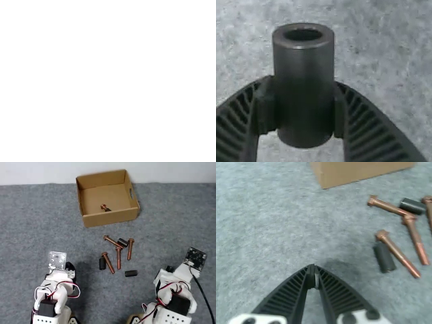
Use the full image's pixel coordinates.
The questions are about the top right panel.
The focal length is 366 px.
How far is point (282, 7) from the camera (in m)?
0.22
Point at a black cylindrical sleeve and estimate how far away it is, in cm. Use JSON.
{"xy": [302, 66], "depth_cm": 11.0}
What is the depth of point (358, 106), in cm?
11.5
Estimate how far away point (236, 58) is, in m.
0.22
